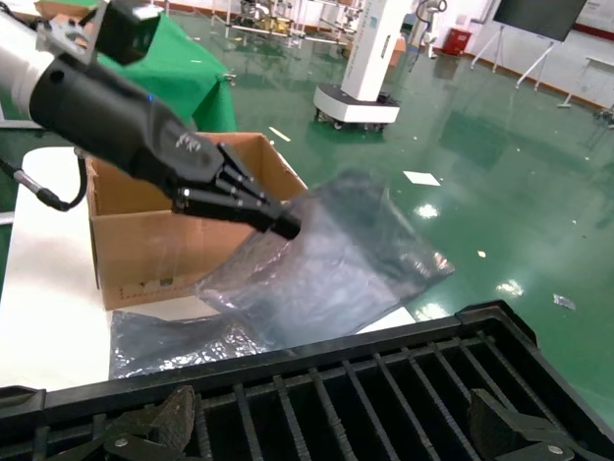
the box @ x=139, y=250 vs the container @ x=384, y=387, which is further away The box is more distant.
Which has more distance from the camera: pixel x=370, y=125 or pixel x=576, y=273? Pixel x=370, y=125 is further.
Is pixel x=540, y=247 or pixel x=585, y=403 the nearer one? Pixel x=585, y=403 sits closer.
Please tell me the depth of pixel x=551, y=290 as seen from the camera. Pixel x=551, y=290 sits about 2149 millimeters away.
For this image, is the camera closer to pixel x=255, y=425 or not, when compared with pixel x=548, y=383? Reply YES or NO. YES.
